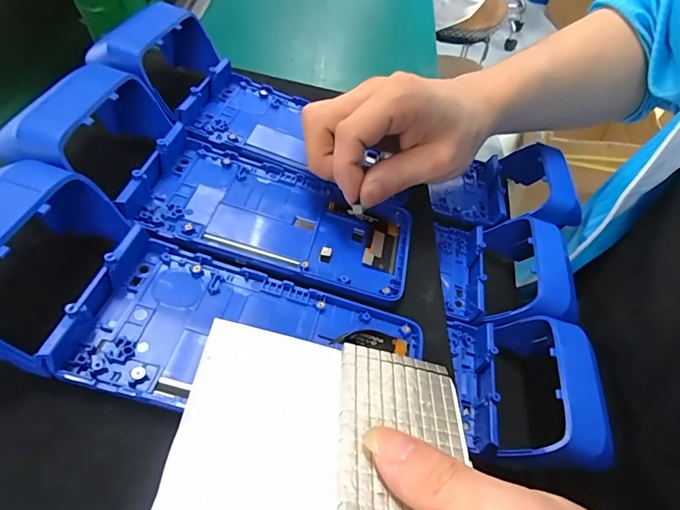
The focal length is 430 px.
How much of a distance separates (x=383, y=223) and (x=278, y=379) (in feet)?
0.473

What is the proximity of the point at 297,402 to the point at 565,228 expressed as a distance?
27.3cm

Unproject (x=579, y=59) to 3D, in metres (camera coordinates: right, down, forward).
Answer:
(0.179, -0.146, 0.310)

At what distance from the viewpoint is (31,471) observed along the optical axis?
0.561 feet

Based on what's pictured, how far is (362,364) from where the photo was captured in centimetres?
19.6

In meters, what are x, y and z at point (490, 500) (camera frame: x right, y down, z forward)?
(0.049, 0.079, 0.134)

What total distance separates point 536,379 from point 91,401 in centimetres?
27.4

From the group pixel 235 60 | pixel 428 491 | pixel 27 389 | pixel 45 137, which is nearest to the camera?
pixel 428 491

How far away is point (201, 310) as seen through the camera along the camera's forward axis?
0.732 ft

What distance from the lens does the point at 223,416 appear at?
0.155 meters

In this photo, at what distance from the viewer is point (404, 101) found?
236mm

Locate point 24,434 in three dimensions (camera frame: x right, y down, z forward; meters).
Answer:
(-0.126, 0.072, 0.178)

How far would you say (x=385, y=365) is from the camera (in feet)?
0.655

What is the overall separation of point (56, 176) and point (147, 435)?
0.121 metres

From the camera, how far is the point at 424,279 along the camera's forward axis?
0.905 ft

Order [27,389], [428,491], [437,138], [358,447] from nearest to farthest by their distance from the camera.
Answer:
[428,491] → [358,447] → [27,389] → [437,138]

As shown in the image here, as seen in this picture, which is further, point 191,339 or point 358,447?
point 191,339

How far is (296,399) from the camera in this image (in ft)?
0.568

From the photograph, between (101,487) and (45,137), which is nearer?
(101,487)

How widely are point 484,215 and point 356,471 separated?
25.7cm

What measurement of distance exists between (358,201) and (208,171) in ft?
0.337

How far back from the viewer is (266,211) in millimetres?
275
